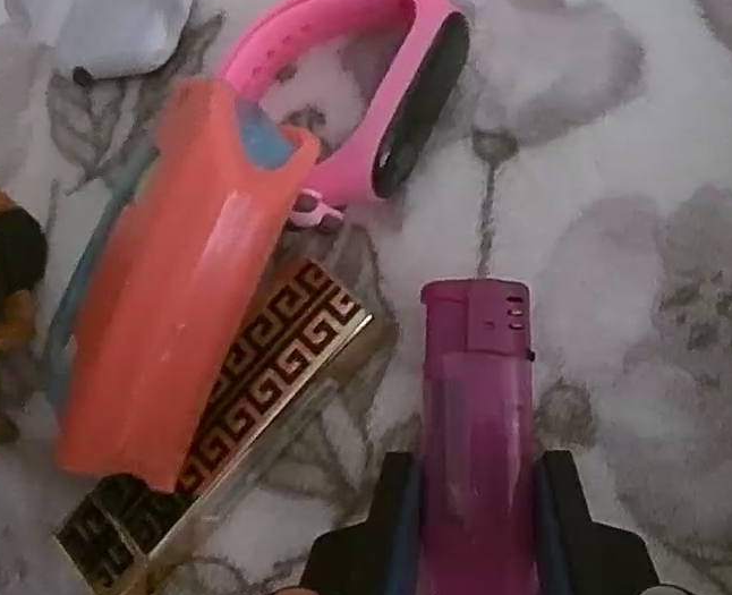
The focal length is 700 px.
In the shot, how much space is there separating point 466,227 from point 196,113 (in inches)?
2.38

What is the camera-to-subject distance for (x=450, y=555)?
0.351 feet

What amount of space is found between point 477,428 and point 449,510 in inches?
0.56

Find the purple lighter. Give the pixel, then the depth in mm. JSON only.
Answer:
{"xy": [477, 491], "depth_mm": 109}

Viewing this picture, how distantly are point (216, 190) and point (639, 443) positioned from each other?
88 mm

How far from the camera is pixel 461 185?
0.14m

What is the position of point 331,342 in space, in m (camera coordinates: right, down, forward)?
(-0.006, 0.008, 0.128)

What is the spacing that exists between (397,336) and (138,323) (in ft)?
0.17

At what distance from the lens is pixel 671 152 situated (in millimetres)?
136

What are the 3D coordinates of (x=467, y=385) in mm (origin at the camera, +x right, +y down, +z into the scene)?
(17, 15, 115)

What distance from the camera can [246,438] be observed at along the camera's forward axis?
12.5cm

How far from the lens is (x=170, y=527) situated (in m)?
0.12

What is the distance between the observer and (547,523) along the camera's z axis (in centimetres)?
9.4

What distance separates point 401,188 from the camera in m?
0.15

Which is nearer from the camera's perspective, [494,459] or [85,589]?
[494,459]

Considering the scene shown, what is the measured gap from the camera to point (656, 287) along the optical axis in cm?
12.9

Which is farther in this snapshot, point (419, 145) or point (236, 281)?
point (419, 145)

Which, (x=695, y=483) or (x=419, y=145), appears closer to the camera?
(x=695, y=483)
